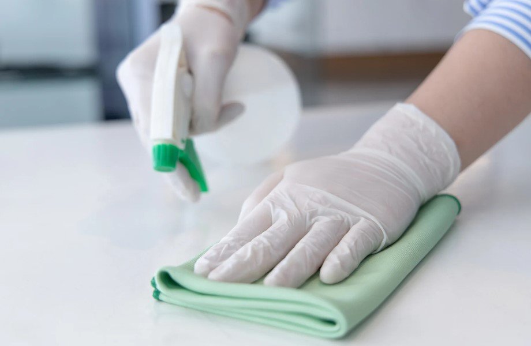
the white latex glove near column 337, row 205 depth estimate = 61.8 centimeters.
lens-to-microfiber cloth near column 315, row 294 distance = 50.9 centimeters.
